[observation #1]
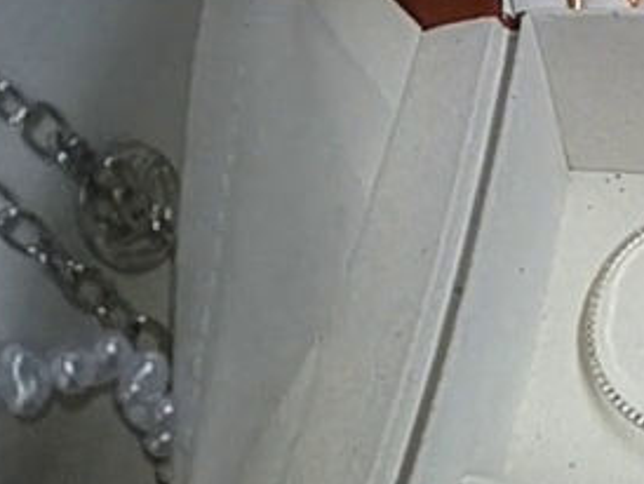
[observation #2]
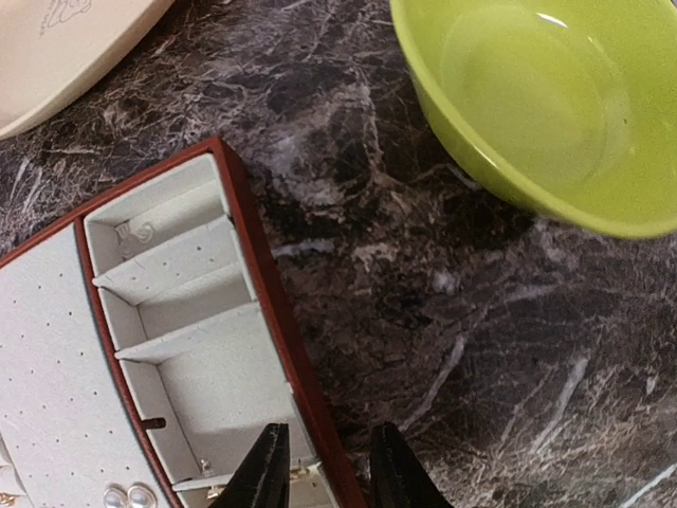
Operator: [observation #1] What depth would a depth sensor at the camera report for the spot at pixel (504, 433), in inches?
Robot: 6.5 inches
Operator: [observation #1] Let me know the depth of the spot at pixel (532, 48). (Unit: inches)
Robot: 6.1 inches
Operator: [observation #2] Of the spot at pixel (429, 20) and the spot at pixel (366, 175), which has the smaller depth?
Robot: the spot at pixel (429, 20)
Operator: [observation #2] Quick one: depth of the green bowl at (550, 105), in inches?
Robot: 4.2 inches
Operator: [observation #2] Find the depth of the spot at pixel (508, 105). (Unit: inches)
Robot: 4.3 inches
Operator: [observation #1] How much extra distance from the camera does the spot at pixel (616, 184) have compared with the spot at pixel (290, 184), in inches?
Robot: 2.8 inches
